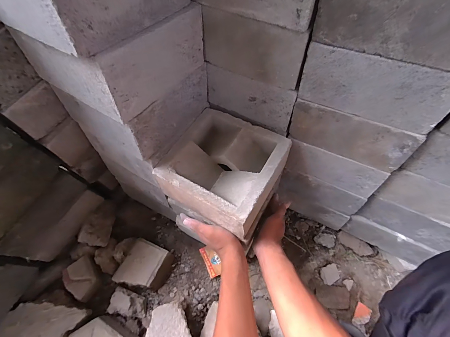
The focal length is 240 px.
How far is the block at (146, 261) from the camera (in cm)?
61.7
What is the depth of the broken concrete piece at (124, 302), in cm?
58.7
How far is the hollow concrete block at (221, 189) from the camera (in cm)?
49.7
